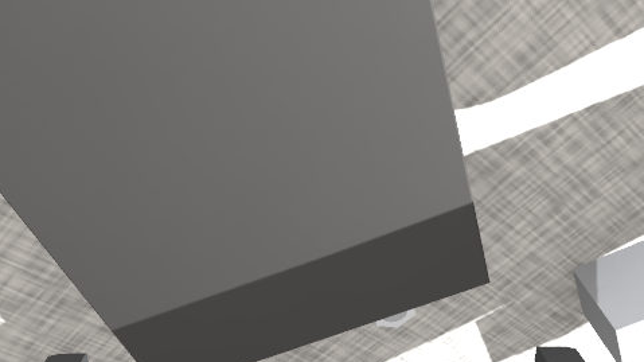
* **offset to the box at pixel (217, 109), gripper frame (millimeters; use signs: + is right and up and forward):** [-28, 21, 85]
* **the cube at pixel (616, 303) left or right of hand:** right
* **the surface at (414, 234) lateral position vs fingertips (millimeters; use signs: + is right):** 41
* **gripper advance to level with the cube at pixel (616, 303) (millimeters):** 138
* **fingers to the surface at (414, 234) forward along the gripper's axis (millimeters):** 107
